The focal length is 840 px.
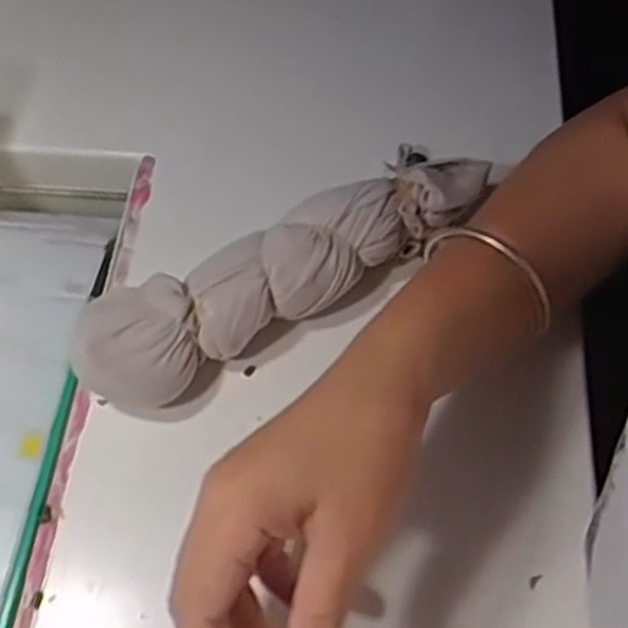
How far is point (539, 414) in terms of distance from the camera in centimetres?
41.6

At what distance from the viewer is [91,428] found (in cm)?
42.8

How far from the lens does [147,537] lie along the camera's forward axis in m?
0.402

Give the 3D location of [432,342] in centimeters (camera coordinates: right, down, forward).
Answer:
(4.6, 1.1, 33.1)

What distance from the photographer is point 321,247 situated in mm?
427

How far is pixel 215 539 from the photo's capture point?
11.76 inches

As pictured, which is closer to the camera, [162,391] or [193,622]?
[193,622]

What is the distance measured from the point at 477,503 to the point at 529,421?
4.7 cm

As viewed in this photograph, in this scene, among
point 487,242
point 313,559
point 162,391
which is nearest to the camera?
point 313,559

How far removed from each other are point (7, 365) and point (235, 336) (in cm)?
12.6

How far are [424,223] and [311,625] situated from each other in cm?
22.4

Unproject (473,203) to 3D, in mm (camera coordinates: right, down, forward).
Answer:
(85, -59, 453)

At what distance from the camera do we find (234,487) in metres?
0.301

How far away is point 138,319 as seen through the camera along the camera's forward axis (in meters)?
0.406

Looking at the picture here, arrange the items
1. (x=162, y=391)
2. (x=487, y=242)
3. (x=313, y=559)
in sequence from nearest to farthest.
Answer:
(x=313, y=559) < (x=487, y=242) < (x=162, y=391)

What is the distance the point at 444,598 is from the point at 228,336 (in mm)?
157

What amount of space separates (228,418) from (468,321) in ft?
0.476

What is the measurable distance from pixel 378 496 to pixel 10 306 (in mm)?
253

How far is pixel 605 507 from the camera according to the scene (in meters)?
0.353

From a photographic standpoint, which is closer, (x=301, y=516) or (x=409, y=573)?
(x=301, y=516)

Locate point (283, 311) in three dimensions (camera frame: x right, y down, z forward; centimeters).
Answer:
(-1.6, -0.1, 43.5)

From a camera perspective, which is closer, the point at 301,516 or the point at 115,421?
the point at 301,516

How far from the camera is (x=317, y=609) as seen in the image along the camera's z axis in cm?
30.1
